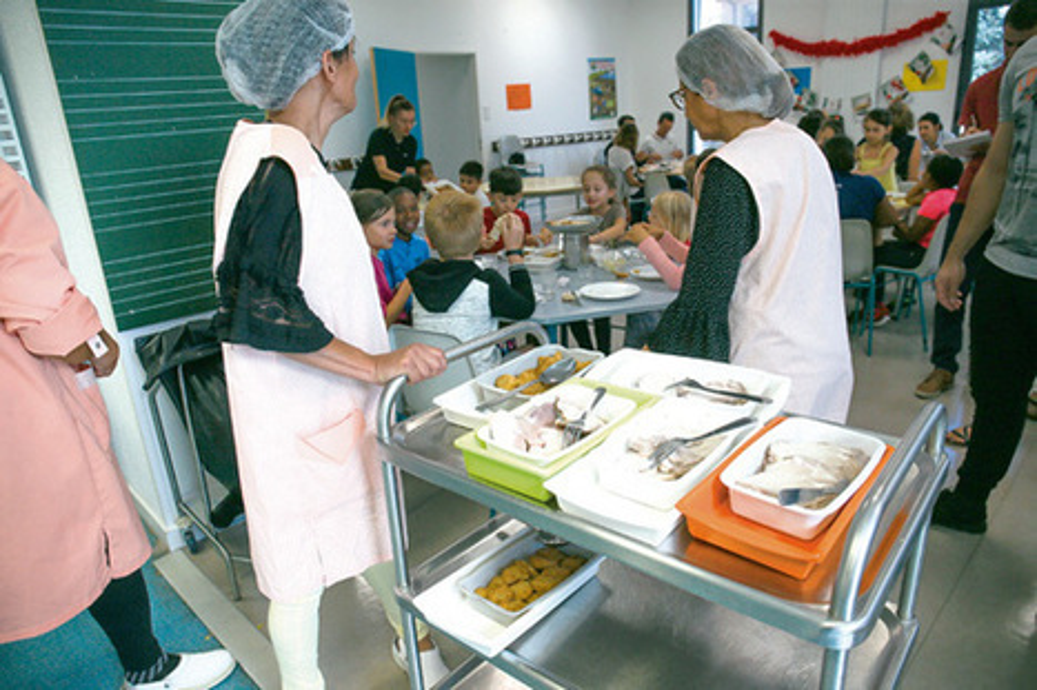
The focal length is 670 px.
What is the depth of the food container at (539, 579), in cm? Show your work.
Opposite edges: (479, 610), (578, 548)
True size ≈ 23.4 cm
Size in the image = √((578 − 479)² + (610 − 548)²) = 117 px
Depth = focal length × true size ÷ size in the image = 670 × 23.4 ÷ 117 = 134.0 cm
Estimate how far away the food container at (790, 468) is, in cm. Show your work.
Opposite edges: (718, 475), (887, 446)
True size ≈ 21.5 cm
Size in the image = √((887 − 718)² + (475 − 446)²) = 171 px
Depth = focal length × true size ÷ size in the image = 670 × 21.5 ÷ 171 = 84.2 cm
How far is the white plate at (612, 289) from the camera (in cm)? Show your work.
Opposite edges: (576, 292), (641, 289)
True size ≈ 27.4 cm
Size in the image = √((641 − 576)² + (292 − 289)²) = 65 px
Depth = focal length × true size ÷ size in the image = 670 × 27.4 ÷ 65 = 282.4 cm
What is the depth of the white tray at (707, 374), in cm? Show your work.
Opposite edges: (597, 362), (784, 408)
True size ≈ 35.8 cm
Size in the image = √((784 − 597)² + (408 − 362)²) = 193 px
Depth = focal length × true size ÷ size in the image = 670 × 35.8 ÷ 193 = 124.3 cm
